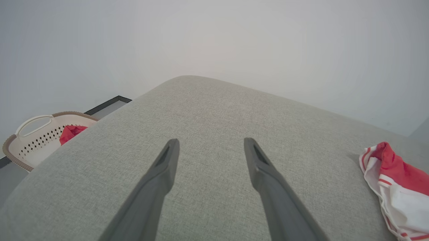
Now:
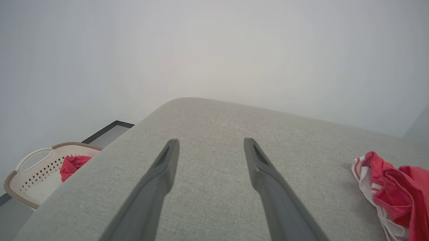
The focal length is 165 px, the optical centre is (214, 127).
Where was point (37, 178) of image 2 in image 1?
[36, 145]
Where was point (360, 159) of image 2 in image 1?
[371, 149]
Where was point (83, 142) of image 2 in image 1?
[86, 113]
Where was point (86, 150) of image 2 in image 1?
[87, 121]
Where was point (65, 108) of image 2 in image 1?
[68, 77]
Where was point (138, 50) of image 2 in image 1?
[146, 22]
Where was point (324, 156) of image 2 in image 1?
[330, 144]
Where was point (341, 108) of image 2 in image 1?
[349, 102]
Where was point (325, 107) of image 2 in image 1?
[333, 100]
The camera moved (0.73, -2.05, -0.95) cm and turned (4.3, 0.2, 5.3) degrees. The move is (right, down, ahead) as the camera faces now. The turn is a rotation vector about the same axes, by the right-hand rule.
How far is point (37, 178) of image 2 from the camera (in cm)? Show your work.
Same point in image 1: (36, 145)
Lens distortion: too large to triangulate
Estimated depth ≈ 52.6 cm
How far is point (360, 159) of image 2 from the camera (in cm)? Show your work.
Same point in image 1: (371, 149)
Lens distortion: too large to triangulate
Estimated depth ≈ 25.3 cm
